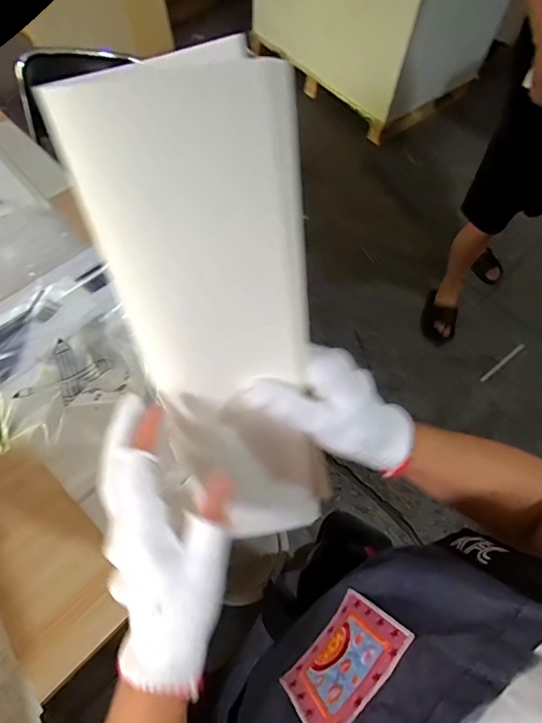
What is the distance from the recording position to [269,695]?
1.016ft

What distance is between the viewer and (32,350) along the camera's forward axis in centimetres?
68.6

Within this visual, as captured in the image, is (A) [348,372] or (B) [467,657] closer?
(B) [467,657]

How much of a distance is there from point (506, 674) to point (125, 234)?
308 millimetres

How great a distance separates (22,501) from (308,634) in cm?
45.3

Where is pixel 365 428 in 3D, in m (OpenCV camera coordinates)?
(0.071, 0.050, 0.331)

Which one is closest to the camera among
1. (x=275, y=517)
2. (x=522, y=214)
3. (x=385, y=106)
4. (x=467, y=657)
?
(x=467, y=657)

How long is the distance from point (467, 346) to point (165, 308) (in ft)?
5.89

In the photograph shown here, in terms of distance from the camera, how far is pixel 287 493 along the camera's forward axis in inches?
15.96

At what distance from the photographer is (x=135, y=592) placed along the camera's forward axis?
280 mm

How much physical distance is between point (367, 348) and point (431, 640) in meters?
1.84

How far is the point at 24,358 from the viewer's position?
0.68 metres

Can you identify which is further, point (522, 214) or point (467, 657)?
point (522, 214)

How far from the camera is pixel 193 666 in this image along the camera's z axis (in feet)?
0.89

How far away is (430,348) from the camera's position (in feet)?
6.09

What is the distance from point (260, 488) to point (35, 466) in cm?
39.7

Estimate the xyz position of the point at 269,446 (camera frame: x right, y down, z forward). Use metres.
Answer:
(-0.001, 0.070, 0.365)

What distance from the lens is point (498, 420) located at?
5.487ft

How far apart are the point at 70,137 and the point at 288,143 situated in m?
0.12

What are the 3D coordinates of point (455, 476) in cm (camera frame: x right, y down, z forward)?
(15.0, 9.3, 35.9)

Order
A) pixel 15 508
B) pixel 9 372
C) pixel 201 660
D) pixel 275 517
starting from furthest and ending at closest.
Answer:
pixel 9 372 → pixel 15 508 → pixel 275 517 → pixel 201 660

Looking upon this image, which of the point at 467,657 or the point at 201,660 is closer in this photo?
the point at 467,657

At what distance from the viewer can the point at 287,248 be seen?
25.9 cm
